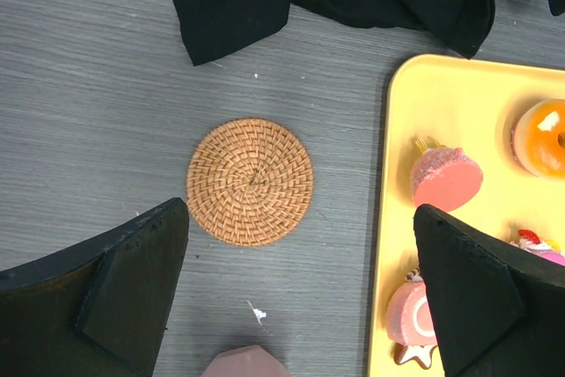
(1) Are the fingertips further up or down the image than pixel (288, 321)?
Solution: In the image, the fingertips appear further up.
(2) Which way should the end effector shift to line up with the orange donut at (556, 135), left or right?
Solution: From what I can see, right.
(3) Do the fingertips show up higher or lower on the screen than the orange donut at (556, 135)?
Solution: In the picture, the fingertips appear lower than the orange donut at (556, 135).
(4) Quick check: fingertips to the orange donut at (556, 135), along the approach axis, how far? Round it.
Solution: Roughly 0.14 metres.
